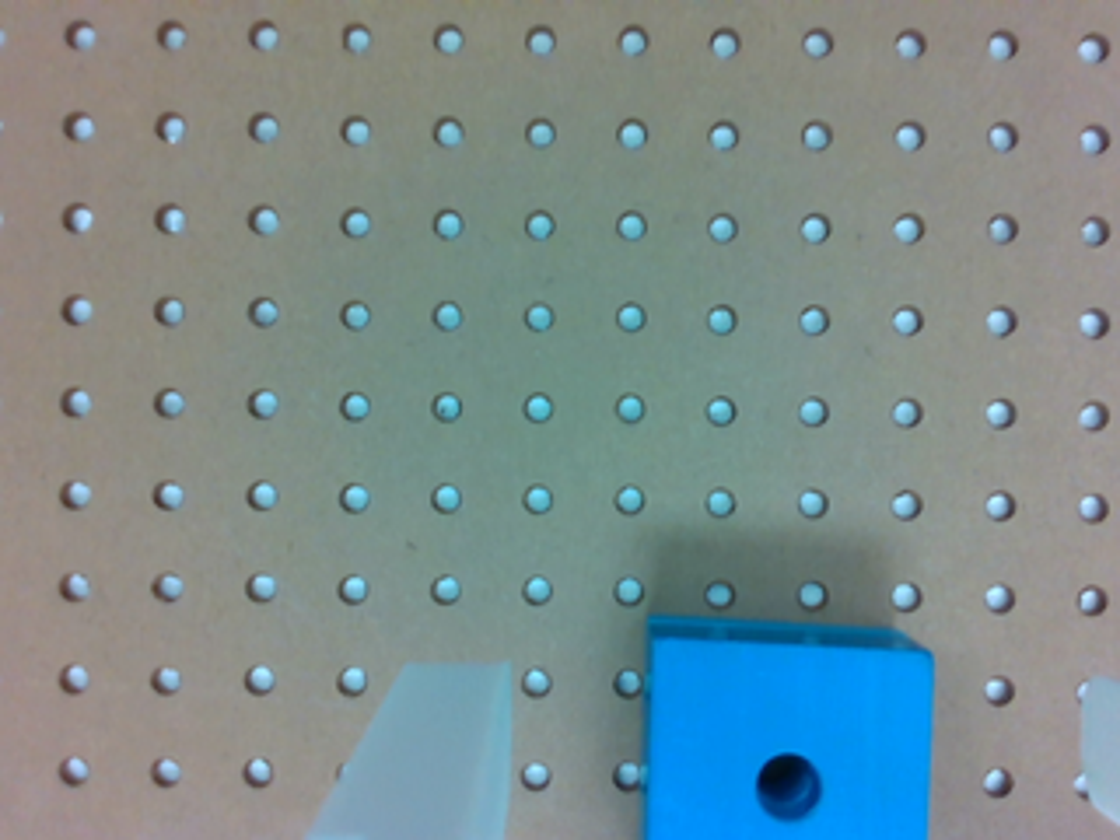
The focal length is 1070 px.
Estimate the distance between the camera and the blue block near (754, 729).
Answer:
25.9 cm
